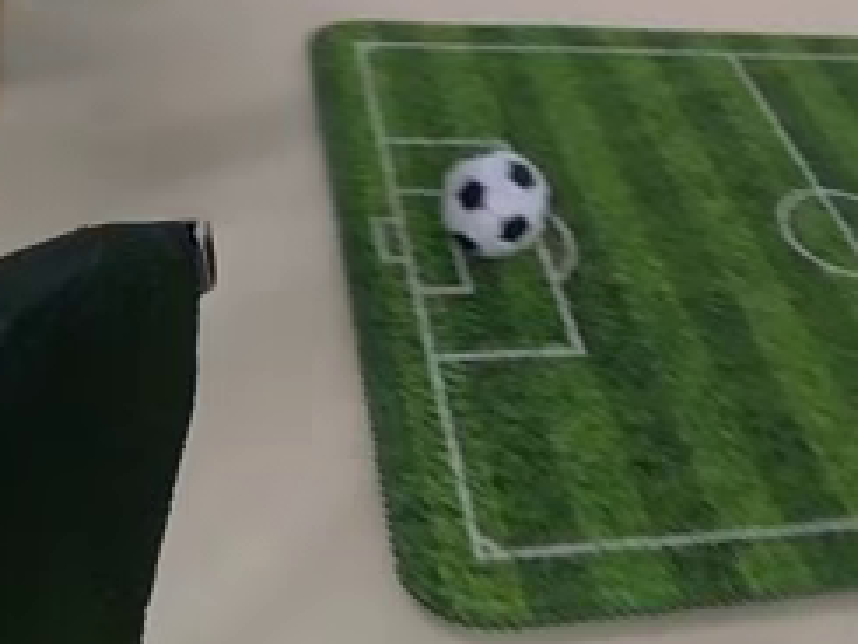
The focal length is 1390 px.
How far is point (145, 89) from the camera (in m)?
0.336
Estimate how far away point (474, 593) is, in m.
0.223
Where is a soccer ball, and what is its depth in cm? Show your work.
Position in the image: (495, 194)
Opposite edges: (443, 203), (551, 203)
Size in the image = 551 - 443 = 108 px
Actual size ~ 2.3 cm
Depth = focal length * actual size / size in the image = 1390 * 2.3 / 108 = 29.6 cm
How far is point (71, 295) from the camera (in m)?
0.081
